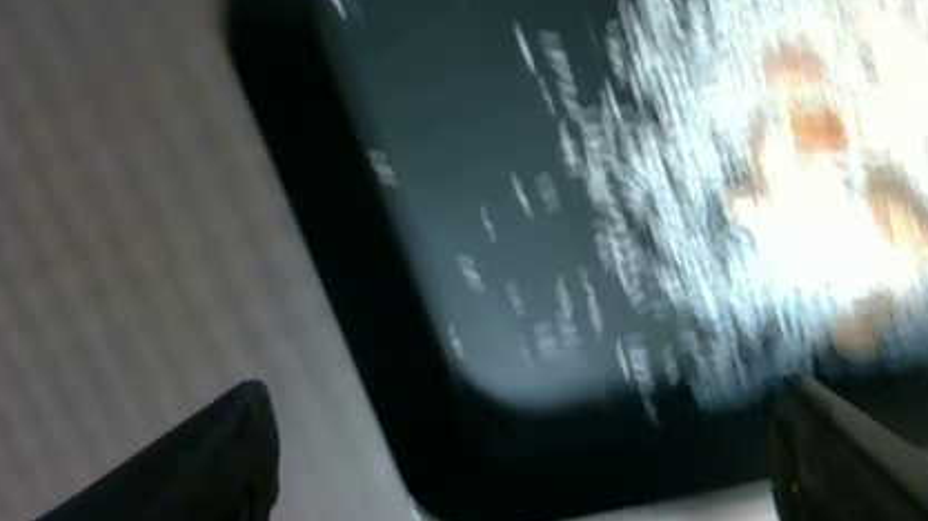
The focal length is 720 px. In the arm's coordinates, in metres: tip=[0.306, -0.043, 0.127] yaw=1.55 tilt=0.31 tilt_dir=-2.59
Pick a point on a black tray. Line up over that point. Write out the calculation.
Black tray: at (528, 446)
Going straight down, the gripper lands at: (587, 216)
Error right in the image: about -0.019 m
Error up in the image: about -0.082 m
Image right, in the arm's axes = (cos(yaw), sin(yaw)) = (cos(1.55), sin(1.55)) = (0.021, 1.000)
Image up, in the arm's axes = (-sin(yaw), cos(yaw)) = (-1.000, 0.021)
Move = error right * image right + error up * image up = -0.019 * (0.021, 1.000) + (-0.082) * (-1.000, 0.021) = (0.082, -0.021) m
Goal = tip + move = (0.306, -0.043) + (0.082, -0.021) = (0.388, -0.064) m
Distance to move = sqrt(0.082^2 + (-0.021)^2) = 0.085 m
Lined up before the move (within 0.02 m)? 0.085 >= 0.02, so no
